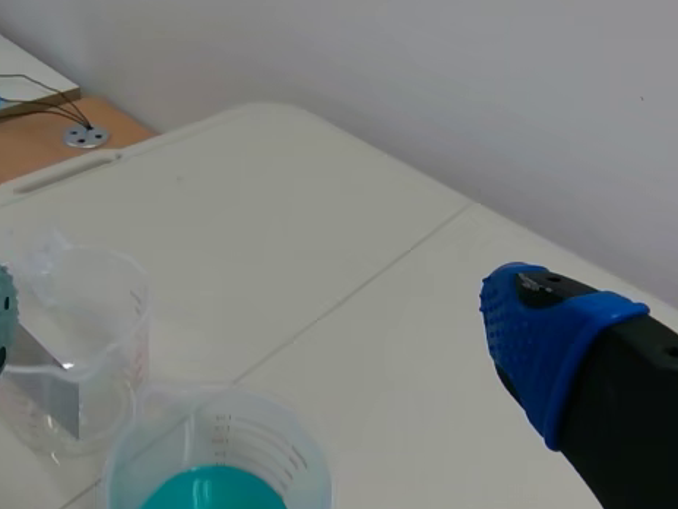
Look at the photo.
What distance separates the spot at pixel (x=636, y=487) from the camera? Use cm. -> Depth: 7.8 cm.
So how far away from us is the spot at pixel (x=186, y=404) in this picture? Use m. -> I'd estimate 0.274 m.
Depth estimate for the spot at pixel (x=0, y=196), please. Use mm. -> Maybe 465 mm.
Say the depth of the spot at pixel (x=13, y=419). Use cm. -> I'd estimate 32.4 cm.
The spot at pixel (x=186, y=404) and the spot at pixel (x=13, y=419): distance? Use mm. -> It comes to 131 mm.
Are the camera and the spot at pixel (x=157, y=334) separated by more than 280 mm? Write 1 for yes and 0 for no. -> 1
